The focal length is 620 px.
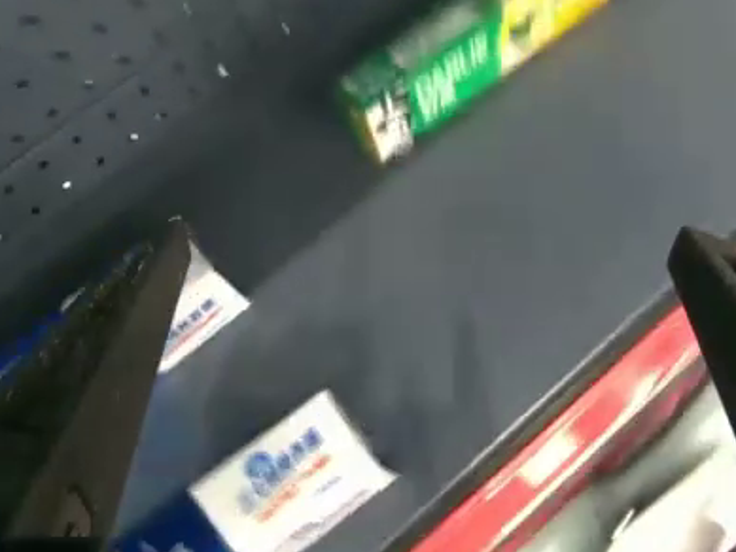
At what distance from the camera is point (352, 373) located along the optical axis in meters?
0.325

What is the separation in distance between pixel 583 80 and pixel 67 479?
0.396 m

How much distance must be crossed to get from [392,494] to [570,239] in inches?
6.68

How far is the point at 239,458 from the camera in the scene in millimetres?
280

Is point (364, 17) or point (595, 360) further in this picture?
point (364, 17)

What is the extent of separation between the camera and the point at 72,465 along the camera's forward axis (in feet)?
0.264

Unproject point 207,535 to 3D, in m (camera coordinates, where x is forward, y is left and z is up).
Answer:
(0.262, 0.068, -0.109)

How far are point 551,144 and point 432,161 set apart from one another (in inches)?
2.89

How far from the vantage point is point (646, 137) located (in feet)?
1.232

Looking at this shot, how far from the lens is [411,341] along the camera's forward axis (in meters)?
0.331

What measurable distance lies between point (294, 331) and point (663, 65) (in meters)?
0.291

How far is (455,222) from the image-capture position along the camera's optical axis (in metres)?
0.361

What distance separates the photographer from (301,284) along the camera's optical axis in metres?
0.351

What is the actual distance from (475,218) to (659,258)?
102mm

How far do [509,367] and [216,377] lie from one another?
0.504 ft

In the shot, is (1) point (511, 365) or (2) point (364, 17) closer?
(1) point (511, 365)

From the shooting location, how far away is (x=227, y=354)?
0.336 meters

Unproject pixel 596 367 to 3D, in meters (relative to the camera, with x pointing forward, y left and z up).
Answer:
(0.313, -0.116, -0.046)

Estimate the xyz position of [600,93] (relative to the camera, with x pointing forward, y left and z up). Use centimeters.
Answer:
(39.3, -14.7, 11.6)

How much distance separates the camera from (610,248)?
0.344 metres
